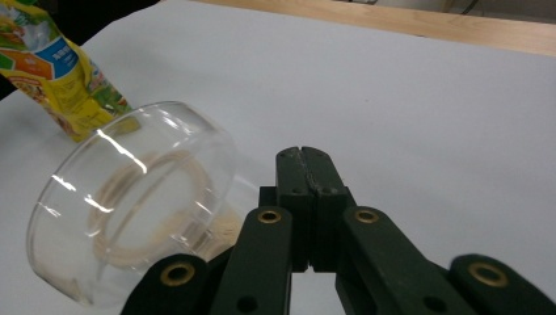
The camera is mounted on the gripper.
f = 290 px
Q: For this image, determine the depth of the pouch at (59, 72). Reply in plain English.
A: As far as I can tell, the pouch at (59, 72) is 0.278 m from the camera.
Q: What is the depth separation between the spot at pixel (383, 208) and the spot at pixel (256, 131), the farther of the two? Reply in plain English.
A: The additional distance from the camera to the spot at pixel (256, 131), beyond the spot at pixel (383, 208), is 0.081 m.
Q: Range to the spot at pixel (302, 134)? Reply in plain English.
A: The distance between the lens and the spot at pixel (302, 134) is 0.303 m.
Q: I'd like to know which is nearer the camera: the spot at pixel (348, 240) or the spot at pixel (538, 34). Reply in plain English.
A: Measured from the camera, the closer of the spot at pixel (348, 240) and the spot at pixel (538, 34) is the spot at pixel (348, 240).
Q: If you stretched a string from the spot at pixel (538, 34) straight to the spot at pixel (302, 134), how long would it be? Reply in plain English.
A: Straight-line distance, the spot at pixel (538, 34) to the spot at pixel (302, 134): 0.313 m.
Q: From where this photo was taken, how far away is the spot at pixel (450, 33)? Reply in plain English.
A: Along the camera's viewing axis, the spot at pixel (450, 33) is 0.373 m out.
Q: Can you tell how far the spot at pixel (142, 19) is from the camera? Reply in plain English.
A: The depth at the spot at pixel (142, 19) is 0.553 m.
